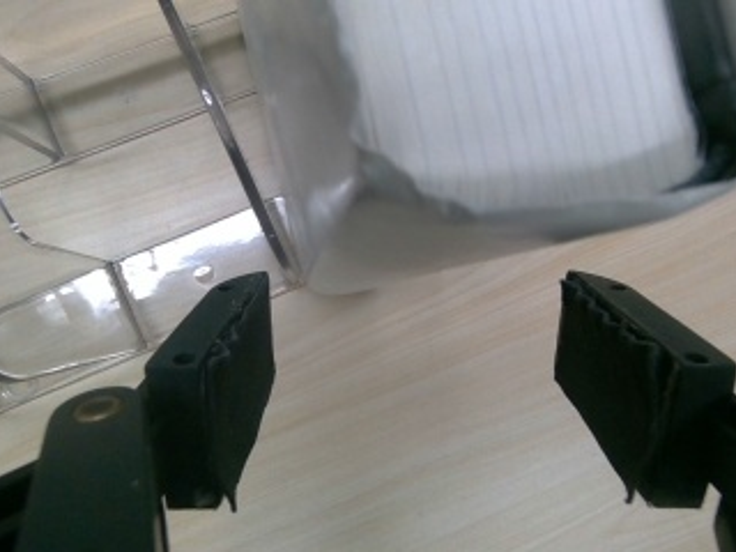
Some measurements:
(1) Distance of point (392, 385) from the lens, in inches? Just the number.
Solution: 10.2
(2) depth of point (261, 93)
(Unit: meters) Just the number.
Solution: 0.250
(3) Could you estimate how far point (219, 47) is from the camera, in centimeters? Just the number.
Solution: 25.2
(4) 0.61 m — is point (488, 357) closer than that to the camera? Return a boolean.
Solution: True
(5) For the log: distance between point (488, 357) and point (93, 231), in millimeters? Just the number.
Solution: 209
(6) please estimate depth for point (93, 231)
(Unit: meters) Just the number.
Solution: 0.239
